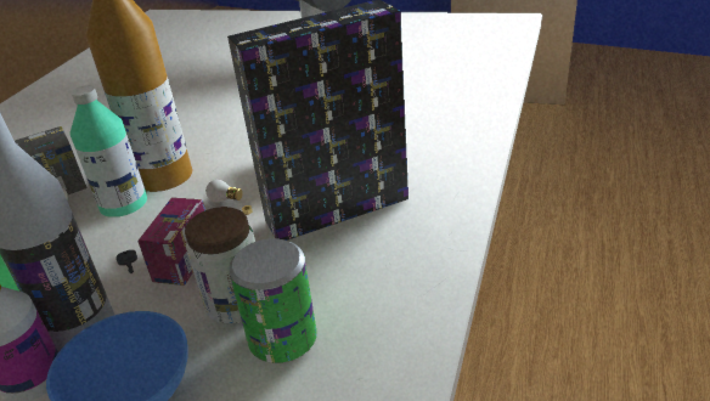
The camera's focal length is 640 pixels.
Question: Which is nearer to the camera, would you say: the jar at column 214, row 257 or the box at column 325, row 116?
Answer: The jar

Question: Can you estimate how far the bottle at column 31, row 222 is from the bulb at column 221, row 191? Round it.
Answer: About 32 centimeters

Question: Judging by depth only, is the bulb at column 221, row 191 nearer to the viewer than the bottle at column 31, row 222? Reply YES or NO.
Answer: NO

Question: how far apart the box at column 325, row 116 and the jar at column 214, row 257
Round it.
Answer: About 22 centimeters

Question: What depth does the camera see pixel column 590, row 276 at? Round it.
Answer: About 198 centimeters

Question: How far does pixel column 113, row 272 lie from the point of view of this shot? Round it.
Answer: About 79 centimeters

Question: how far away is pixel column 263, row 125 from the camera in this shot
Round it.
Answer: About 72 centimeters

